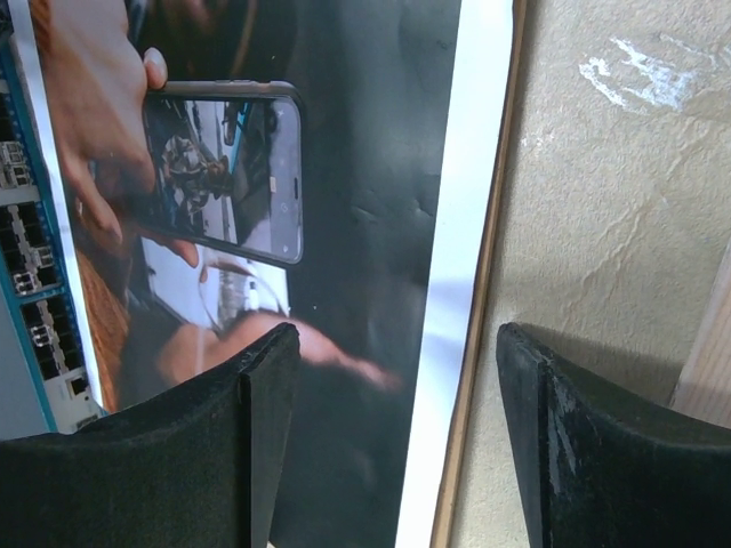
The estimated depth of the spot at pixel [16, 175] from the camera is 33.2 centimetres.
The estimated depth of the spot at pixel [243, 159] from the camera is 20.1 centimetres.
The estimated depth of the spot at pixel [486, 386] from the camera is 15.7 centimetres.
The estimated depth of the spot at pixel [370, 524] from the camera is 21.4 centimetres.
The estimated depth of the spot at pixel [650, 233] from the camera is 11.4 centimetres.
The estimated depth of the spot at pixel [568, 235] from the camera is 12.7 centimetres.
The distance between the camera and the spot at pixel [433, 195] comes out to 14.9 centimetres.
